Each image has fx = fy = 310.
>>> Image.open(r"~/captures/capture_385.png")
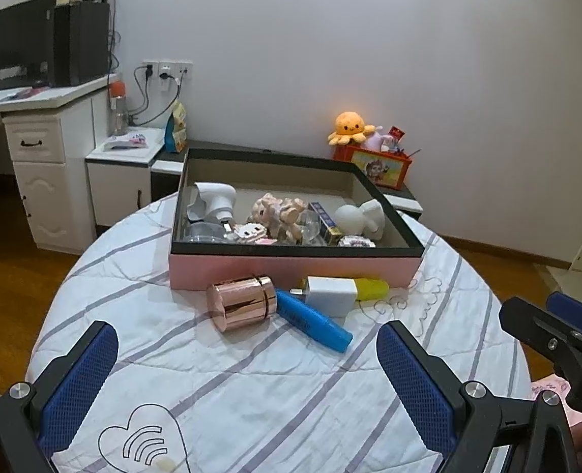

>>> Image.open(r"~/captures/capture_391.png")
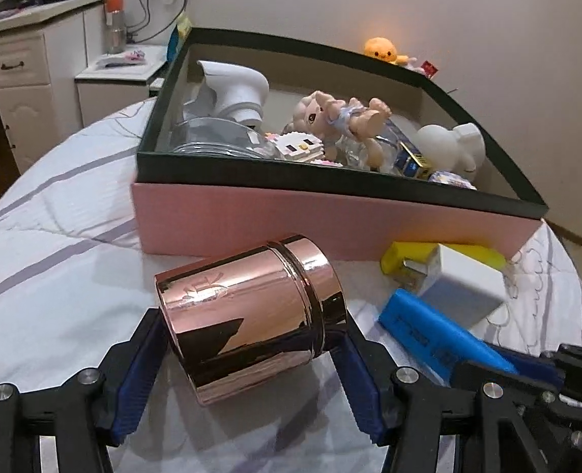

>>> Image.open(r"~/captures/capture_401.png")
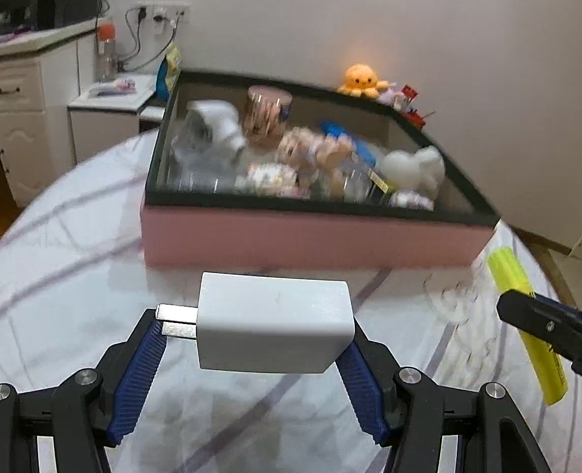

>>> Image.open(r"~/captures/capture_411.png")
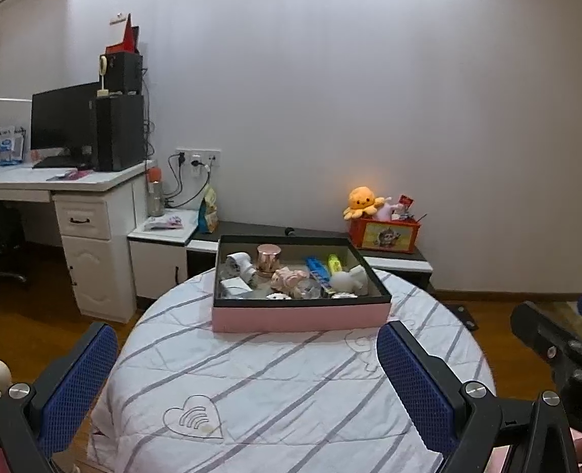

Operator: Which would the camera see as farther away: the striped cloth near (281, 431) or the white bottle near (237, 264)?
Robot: the white bottle
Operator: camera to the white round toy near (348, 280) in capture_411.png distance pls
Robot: 54.8 cm
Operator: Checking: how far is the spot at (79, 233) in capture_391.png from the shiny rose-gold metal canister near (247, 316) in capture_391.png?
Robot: 11.5 cm
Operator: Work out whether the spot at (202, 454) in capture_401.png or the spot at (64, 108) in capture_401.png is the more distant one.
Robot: the spot at (64, 108) in capture_401.png
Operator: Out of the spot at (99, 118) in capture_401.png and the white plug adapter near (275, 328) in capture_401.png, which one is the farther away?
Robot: the spot at (99, 118) in capture_401.png
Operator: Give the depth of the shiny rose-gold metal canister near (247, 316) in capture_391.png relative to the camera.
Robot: 7.9 cm
